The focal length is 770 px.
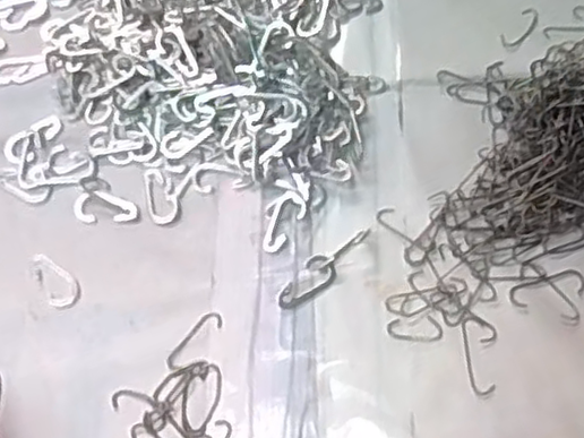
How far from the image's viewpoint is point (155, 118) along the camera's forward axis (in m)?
0.47

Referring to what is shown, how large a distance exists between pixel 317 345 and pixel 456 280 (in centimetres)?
8.4

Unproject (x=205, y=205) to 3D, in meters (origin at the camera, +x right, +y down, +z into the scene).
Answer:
(-0.049, -0.008, 0.454)

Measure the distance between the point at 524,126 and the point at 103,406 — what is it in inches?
10.82

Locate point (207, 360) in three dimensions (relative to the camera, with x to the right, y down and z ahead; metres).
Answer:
(-0.044, 0.075, 0.416)

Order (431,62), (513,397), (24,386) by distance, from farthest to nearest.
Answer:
(431,62), (24,386), (513,397)

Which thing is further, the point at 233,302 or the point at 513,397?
the point at 233,302

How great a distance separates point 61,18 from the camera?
20.46 inches

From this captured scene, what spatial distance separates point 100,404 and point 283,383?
0.10 metres

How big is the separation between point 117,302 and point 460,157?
210 millimetres

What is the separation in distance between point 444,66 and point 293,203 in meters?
0.13

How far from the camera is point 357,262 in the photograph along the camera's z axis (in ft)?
1.41

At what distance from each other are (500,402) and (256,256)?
0.15 metres

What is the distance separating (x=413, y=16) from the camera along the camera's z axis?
49.1 centimetres

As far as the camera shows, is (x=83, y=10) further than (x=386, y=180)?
Yes

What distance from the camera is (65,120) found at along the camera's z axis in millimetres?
484

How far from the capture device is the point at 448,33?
480 millimetres

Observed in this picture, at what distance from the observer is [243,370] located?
1.349 ft

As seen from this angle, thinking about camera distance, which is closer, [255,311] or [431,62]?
[255,311]

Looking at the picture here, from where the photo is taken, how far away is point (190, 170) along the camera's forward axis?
46.4 cm

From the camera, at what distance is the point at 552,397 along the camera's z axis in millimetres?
384

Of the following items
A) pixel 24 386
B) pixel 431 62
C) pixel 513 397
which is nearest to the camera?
pixel 513 397

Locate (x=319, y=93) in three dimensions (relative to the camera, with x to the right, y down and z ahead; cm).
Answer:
(1.7, -7.5, 45.8)
